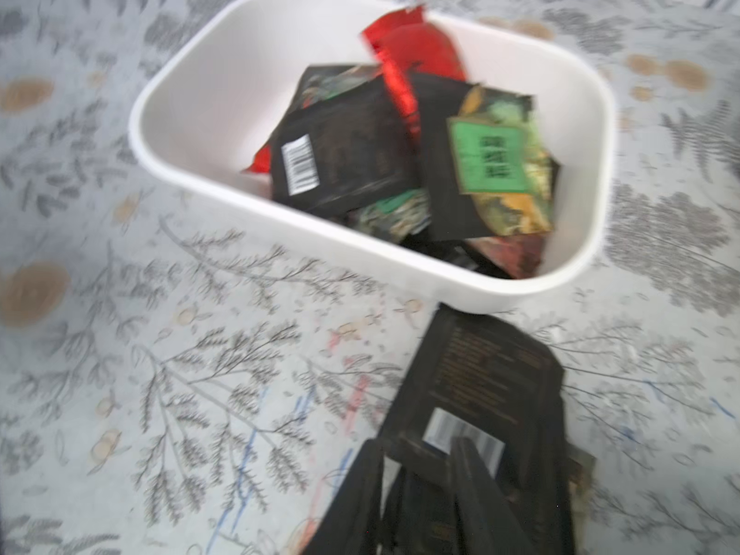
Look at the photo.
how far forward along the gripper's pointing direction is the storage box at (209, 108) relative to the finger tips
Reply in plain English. The approach depth from the fingertips to the storage box at (209, 108) is about 6.1 in.
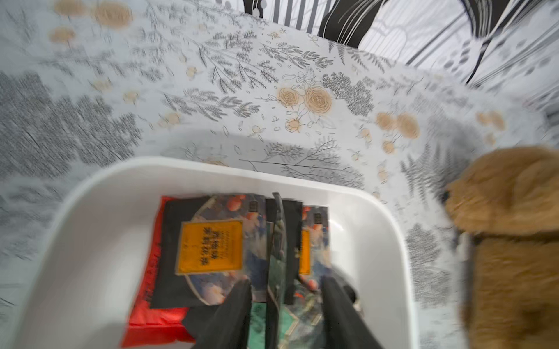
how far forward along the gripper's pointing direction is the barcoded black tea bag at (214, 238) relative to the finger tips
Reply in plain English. The approach depth from the fingertips to the barcoded black tea bag at (214, 238) is about 2.2 in.
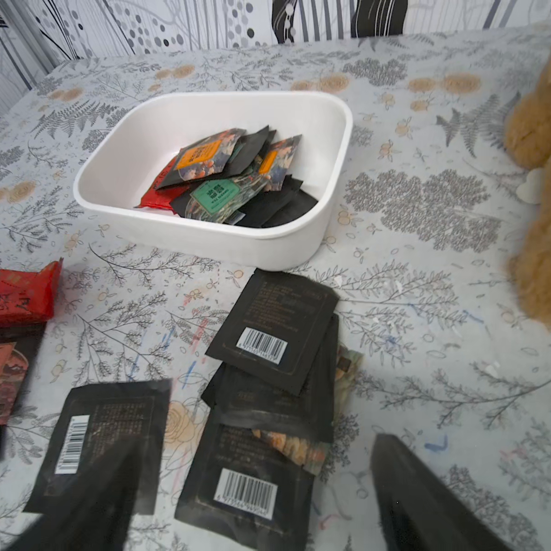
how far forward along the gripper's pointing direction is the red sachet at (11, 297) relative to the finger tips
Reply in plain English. The approach depth from the fingertips to the red sachet at (11, 297) is about 7.1 in.
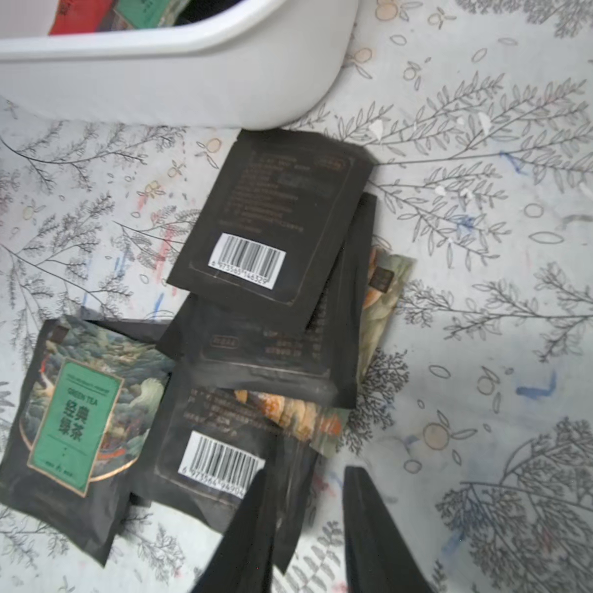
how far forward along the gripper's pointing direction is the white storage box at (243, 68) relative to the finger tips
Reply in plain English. The approach depth from the fingertips to the white storage box at (243, 68) is about 3.4 in.
